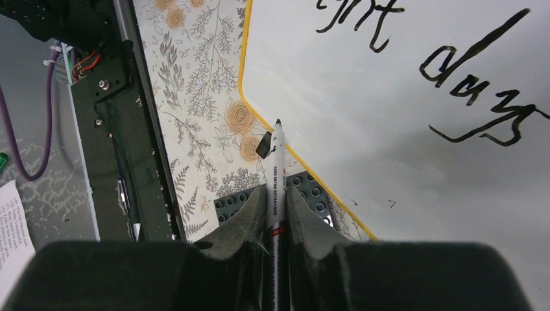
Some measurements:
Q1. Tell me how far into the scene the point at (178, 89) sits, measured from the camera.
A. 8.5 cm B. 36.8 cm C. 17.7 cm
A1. B

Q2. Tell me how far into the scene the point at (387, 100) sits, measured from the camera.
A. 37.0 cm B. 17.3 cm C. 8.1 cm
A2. B

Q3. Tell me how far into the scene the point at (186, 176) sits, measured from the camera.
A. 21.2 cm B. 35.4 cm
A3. B

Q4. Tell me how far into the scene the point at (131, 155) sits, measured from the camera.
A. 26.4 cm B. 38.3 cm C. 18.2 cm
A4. B

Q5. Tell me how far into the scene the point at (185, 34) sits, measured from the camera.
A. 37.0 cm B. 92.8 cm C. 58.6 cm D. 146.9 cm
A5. A

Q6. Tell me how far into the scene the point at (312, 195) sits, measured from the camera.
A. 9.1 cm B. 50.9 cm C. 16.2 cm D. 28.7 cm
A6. D

